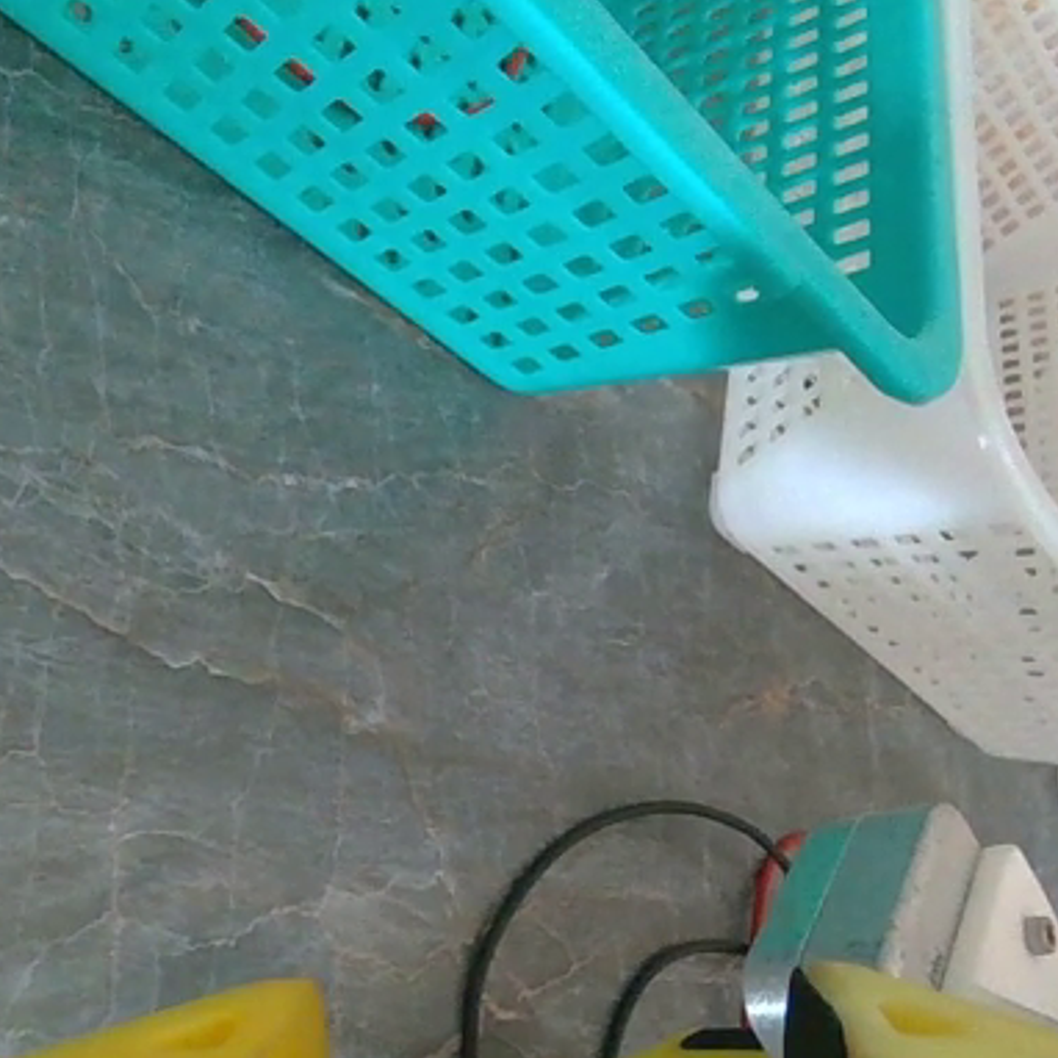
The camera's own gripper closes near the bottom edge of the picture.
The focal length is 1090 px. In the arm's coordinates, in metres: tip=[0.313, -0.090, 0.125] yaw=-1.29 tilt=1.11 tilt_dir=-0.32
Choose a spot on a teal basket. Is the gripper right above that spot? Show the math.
Teal basket: pixel (621, 200)
Spot straight below the gripper: (13, 1039)
Gap right in the picture ~ 0.050 m
Gap up in the picture ~ 0.141 m
Picture right, in the arm's axes = (cos(yaw), sin(yaw)) = (cos(-1.29), sin(-1.29)) = (0.277, -0.961)
Picture up, in the arm's axes = (-sin(yaw), cos(yaw)) = (0.961, 0.277)
Move = gap right * picture right + gap up * picture up = 0.050 * (0.277, -0.961) + 0.141 * (0.961, 0.277) = (0.149, -0.009) m
Target = tip + move = (0.313, -0.090) + (0.149, -0.009) = (0.462, -0.099) m
Length of the move = sqrt(0.149**2 + (-0.009)**2) = 0.149 m
Lined up (within 0.02 m)? 0.149 >= 0.02, so no
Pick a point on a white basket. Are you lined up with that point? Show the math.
White basket: pixel (1045, 549)
Spot straight below the gripper: (13, 1039)
Gap right in the picture ~ 0.177 m
Gap up in the picture ~ 0.107 m
Picture right, in the arm's axes = (cos(yaw), sin(yaw)) = (cos(-1.29), sin(-1.29)) = (0.277, -0.961)
Picture up, in the arm's axes = (-sin(yaw), cos(yaw)) = (0.961, 0.277)
Move = gap right * picture right + gap up * picture up = 0.177 * (0.277, -0.961) + 0.107 * (0.961, 0.277) = (0.152, -0.140) m
Target = tip + move = (0.313, -0.090) + (0.152, -0.140) = (0.465, -0.230) m
Length of the move = sqrt(0.152**2 + (-0.140)**2) = 0.207 m
Lined up (within 0.02 m)? 0.207 >= 0.02, so no
